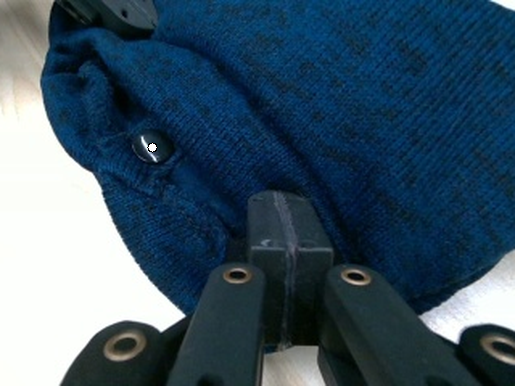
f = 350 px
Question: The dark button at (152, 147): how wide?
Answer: 0.4 in

